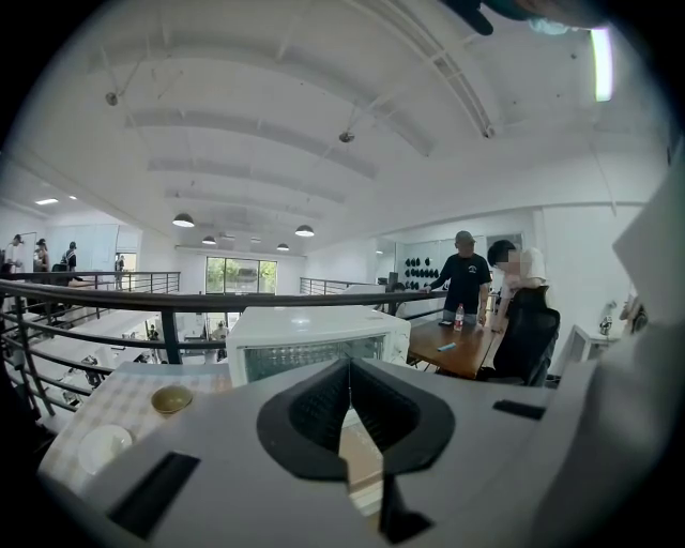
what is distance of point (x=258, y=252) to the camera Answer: Approximately 5744 mm.
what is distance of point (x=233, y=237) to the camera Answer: Approximately 5224 mm.
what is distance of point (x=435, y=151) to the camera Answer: Approximately 2226 mm.
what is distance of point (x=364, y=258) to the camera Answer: Approximately 4229 mm.
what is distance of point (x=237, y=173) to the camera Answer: Approximately 3065 mm.
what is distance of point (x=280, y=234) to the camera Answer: Approximately 6029 mm.
